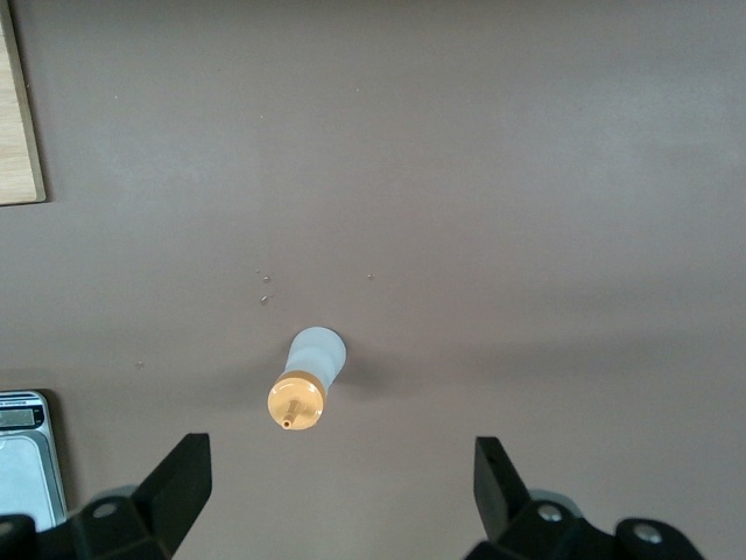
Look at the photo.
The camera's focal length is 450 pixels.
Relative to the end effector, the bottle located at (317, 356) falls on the left.
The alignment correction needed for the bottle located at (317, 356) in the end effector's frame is 5.0 centimetres left and 5.9 centimetres down.
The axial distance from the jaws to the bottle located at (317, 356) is 32.4 centimetres.
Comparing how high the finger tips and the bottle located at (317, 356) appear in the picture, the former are lower.
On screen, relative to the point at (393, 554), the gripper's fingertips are higher.
